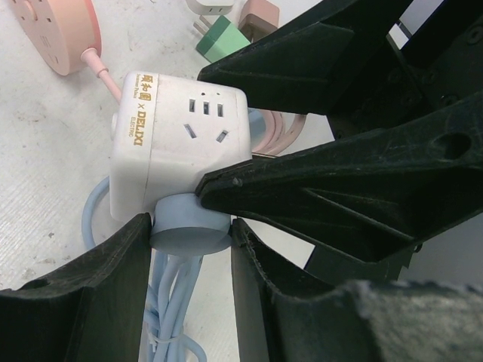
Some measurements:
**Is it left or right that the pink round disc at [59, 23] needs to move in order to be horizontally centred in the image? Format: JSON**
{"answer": "right"}

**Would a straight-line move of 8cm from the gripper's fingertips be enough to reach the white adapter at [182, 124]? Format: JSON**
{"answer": true}

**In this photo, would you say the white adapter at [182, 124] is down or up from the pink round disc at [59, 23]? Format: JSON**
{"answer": "down"}

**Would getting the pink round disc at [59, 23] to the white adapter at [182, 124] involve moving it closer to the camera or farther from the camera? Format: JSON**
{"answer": "closer"}

